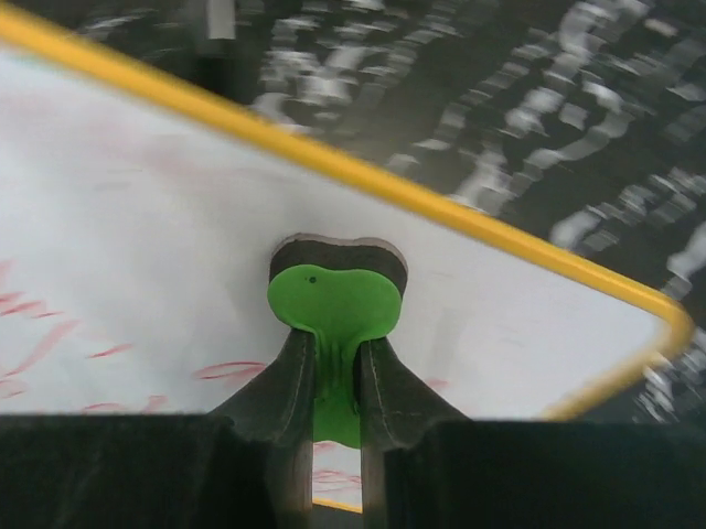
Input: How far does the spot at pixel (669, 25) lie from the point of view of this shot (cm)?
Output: 26.9 centimeters
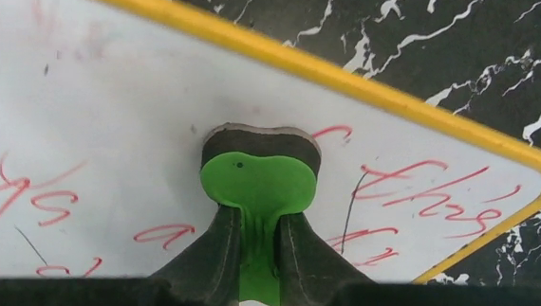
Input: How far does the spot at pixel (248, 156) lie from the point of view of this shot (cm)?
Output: 11.8 centimeters
